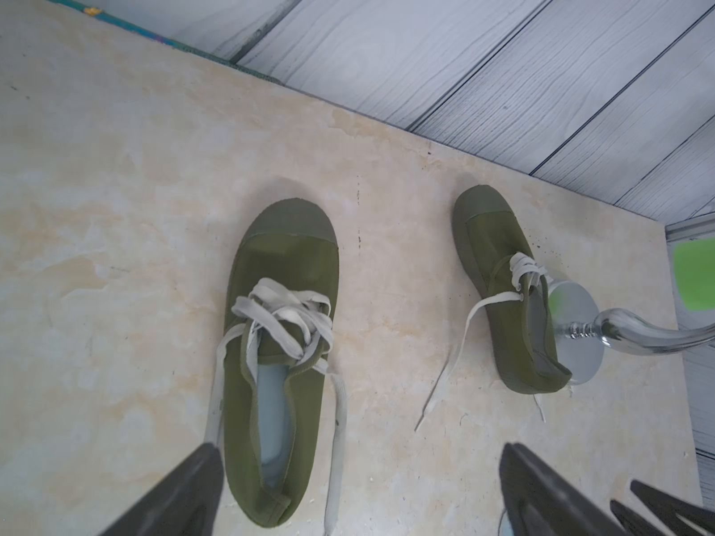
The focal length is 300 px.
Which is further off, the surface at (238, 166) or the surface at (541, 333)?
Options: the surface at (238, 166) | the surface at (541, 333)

the surface at (541, 333)

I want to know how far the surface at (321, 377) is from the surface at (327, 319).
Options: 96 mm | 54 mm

54 mm

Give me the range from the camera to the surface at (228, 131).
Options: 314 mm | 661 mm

314 mm

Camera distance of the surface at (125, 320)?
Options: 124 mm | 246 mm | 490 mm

246 mm

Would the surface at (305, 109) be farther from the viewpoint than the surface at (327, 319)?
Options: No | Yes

Yes

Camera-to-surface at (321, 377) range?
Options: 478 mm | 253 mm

253 mm

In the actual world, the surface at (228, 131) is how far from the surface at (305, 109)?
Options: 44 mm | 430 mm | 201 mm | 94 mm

94 mm

